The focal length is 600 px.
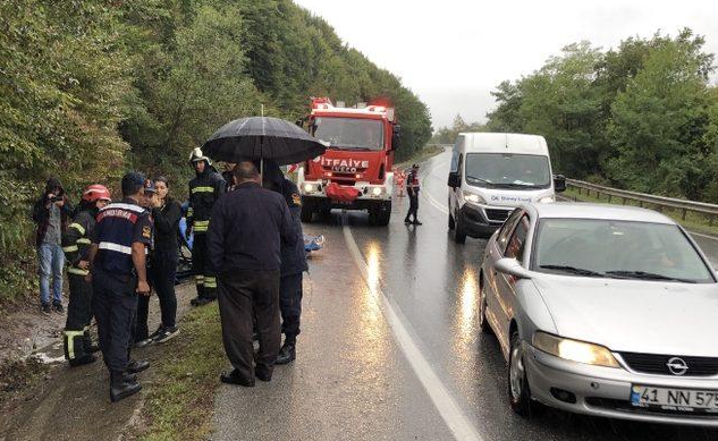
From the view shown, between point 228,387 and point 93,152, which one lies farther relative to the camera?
point 93,152

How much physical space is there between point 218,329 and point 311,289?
2225mm

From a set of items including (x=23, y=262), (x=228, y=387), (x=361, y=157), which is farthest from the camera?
(x=361, y=157)

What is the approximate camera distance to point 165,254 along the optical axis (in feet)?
20.7

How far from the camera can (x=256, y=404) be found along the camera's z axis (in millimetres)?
4636

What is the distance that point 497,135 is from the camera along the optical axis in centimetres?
1346

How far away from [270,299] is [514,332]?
199cm

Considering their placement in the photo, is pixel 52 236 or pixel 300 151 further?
pixel 52 236

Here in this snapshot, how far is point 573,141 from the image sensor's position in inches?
1930

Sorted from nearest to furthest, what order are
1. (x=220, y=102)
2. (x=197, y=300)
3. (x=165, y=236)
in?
(x=165, y=236) → (x=197, y=300) → (x=220, y=102)

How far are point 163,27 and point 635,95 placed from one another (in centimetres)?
2813

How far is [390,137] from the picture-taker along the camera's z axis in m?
15.4

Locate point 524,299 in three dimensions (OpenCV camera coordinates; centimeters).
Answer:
(126, 61, 461)

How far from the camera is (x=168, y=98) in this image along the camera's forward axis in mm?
20026

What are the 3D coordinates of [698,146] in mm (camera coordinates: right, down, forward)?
(21990, -4780, 39144)

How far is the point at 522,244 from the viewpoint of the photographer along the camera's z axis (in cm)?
556

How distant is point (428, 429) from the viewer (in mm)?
4262

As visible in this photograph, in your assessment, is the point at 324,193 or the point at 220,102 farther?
the point at 220,102

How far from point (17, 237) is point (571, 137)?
47745mm

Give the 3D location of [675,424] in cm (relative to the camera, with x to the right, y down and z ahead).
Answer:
(198, 128, 377)

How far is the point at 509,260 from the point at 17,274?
672 centimetres

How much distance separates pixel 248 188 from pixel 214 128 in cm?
1728

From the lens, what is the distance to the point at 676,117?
36.9 meters
